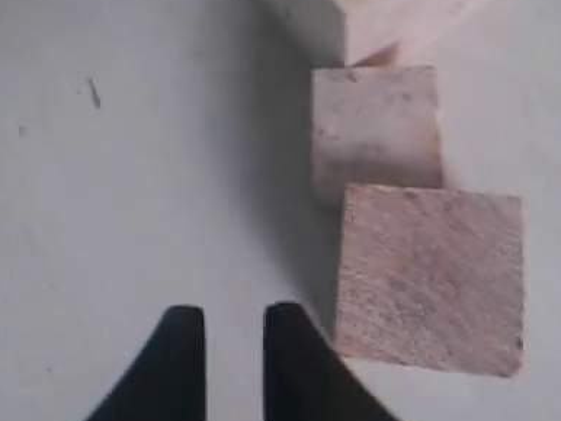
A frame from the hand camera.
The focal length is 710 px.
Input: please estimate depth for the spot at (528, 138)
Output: 25.9 centimetres
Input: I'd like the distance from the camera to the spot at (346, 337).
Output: 20.1 centimetres
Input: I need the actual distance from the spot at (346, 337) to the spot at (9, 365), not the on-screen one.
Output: 13.1 centimetres
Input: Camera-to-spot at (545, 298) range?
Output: 24.9 centimetres
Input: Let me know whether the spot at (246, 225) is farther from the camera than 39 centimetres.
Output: Nope
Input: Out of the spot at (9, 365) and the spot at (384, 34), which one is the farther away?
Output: The spot at (9, 365)
